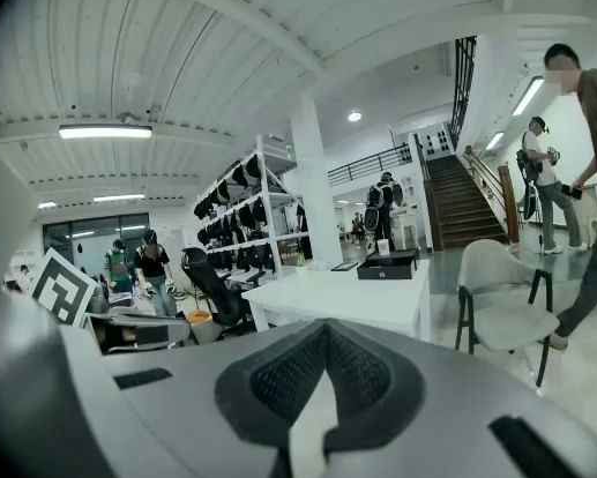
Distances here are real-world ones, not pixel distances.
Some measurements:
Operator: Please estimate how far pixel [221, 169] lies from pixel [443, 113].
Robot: About 23.1 feet apart.
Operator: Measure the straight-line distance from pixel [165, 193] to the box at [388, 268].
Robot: It comes to 20.1 feet.
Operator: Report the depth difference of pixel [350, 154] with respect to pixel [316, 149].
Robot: Something like 14.6 feet.
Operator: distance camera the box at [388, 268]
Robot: 2.1 feet or so.
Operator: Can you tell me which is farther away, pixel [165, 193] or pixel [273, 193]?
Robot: Pixel [165, 193] is the more distant one.
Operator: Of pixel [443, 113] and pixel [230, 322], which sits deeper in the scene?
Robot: The more distant is pixel [443, 113].
